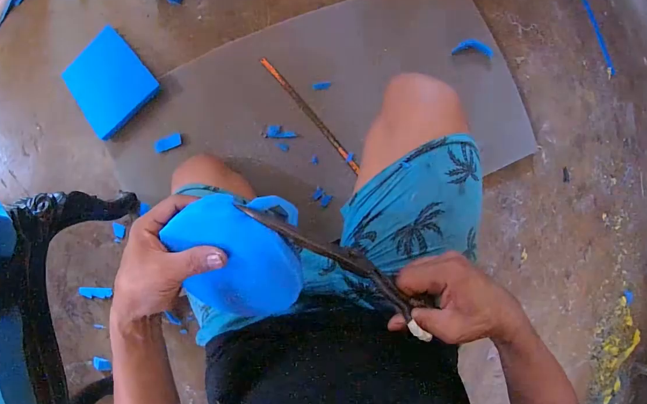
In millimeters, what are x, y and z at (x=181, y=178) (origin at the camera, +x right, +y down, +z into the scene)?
(-251, -43, 597)

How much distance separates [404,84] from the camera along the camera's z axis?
0.458m

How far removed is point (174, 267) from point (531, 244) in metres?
0.826

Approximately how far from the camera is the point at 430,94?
46.1cm

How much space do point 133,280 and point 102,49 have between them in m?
0.640

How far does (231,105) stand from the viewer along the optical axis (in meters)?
0.677

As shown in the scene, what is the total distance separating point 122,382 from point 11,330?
15.7cm

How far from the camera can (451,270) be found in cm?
29.3

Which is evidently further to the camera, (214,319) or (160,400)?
(214,319)

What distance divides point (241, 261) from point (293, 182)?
0.424 m

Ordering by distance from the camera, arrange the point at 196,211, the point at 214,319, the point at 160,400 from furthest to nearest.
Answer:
the point at 214,319 > the point at 160,400 > the point at 196,211

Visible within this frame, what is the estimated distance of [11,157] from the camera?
65.7 cm

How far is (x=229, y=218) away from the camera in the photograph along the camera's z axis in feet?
0.855

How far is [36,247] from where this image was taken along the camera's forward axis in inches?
13.02

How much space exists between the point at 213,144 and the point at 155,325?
43.8 cm

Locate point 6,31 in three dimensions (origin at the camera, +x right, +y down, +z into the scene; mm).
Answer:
(-869, -534, 635)

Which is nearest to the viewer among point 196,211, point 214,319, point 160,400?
point 196,211

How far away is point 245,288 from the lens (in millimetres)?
298

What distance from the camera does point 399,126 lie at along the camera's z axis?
45.9cm

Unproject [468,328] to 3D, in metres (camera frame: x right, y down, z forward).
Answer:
(0.129, 0.103, 0.275)

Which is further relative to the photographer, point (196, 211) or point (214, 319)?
point (214, 319)

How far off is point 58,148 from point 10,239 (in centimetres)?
51.4
